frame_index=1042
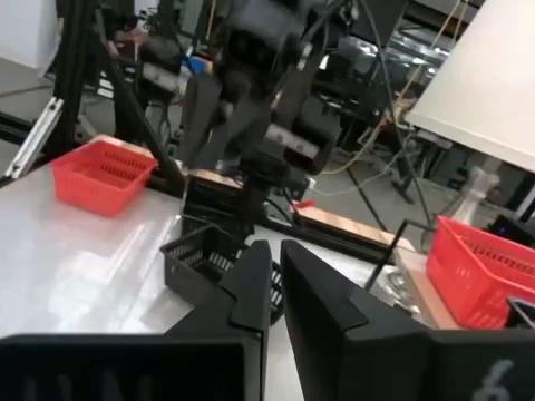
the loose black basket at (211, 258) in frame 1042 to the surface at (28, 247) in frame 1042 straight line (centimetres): 22
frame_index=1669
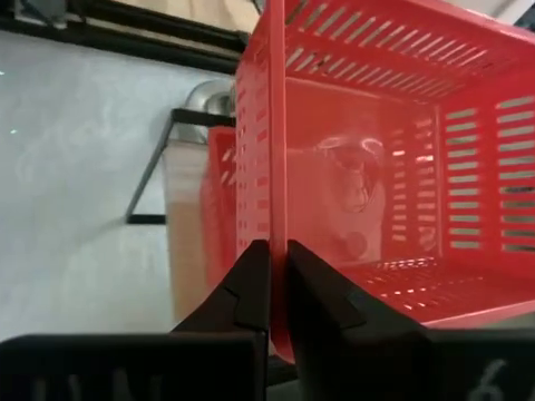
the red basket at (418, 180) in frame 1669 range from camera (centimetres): 23
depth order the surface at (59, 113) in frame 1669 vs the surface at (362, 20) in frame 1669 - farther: surface at (59, 113) in frame 1669
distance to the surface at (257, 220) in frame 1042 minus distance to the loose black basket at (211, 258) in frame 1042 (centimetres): 16
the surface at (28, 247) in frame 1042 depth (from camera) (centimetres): 40
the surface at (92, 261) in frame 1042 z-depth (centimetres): 42
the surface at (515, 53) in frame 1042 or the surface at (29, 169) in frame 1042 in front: surface at (515, 53) in frame 1042
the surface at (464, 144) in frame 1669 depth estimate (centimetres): 22
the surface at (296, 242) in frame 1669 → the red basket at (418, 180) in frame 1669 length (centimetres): 15
